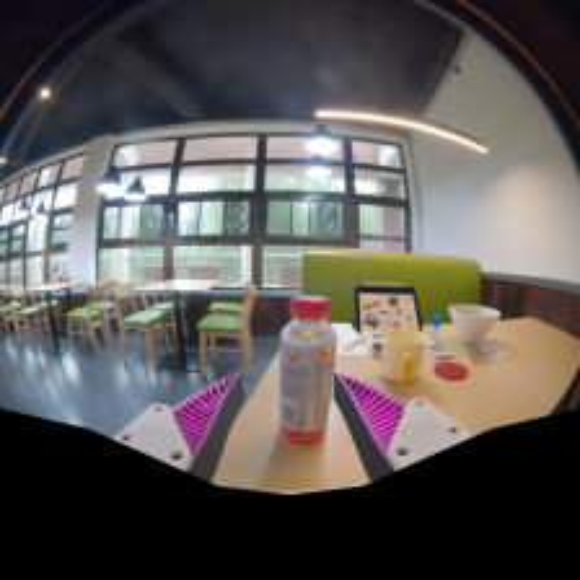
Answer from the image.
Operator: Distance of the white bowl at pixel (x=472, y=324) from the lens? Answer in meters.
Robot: 0.48 metres
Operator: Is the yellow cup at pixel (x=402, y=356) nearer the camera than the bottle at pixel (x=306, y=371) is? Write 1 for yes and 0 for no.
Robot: 0
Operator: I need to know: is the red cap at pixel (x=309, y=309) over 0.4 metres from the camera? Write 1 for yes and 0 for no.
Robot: 0
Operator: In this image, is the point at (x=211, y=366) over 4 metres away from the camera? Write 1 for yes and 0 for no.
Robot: 0
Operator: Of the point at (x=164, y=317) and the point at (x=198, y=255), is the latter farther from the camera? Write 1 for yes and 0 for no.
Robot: 1
